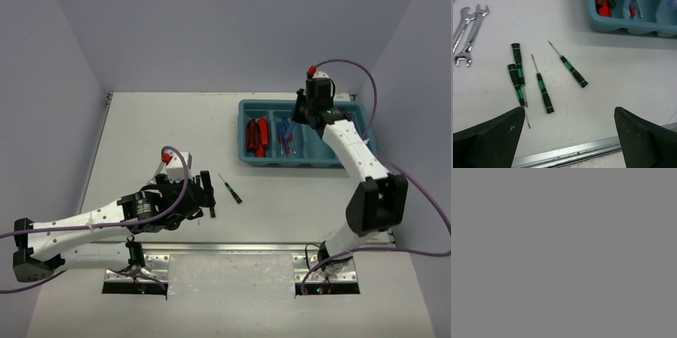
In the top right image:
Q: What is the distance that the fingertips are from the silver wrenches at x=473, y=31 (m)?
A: Around 0.309 m.
